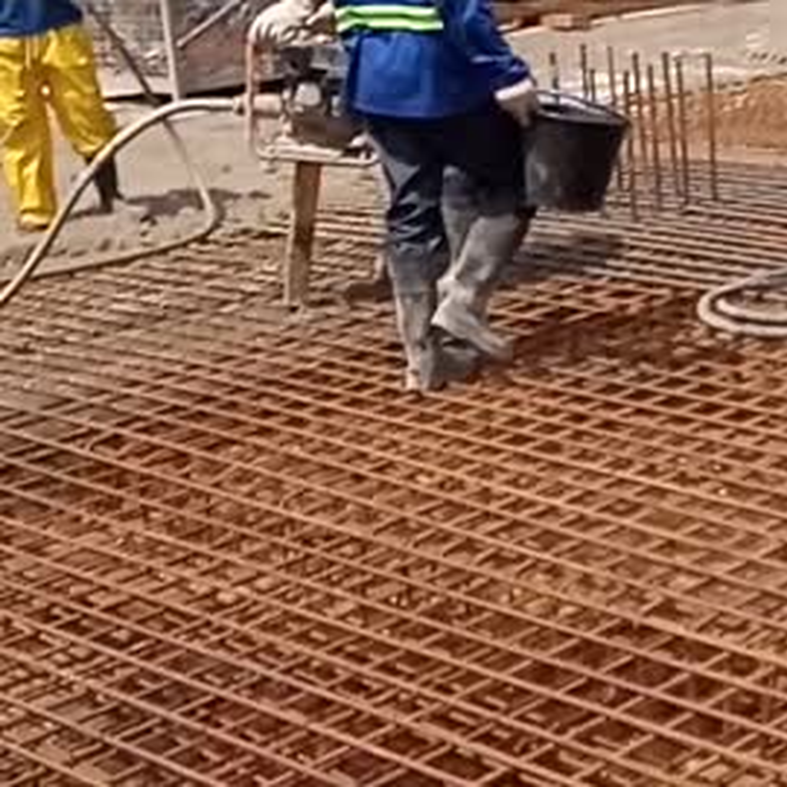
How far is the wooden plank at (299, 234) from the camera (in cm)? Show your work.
Edges: (308, 161), (294, 306)
Real size ≈ 39.3 cm
Apparent size = sqrt((308 - 294)^2 + (306 - 161)^2) = 146 px
Focal length ≈ 2220 px
Depth = focal length * real size / apparent size = 2220 * 39.3 / 146 = 597.6 cm
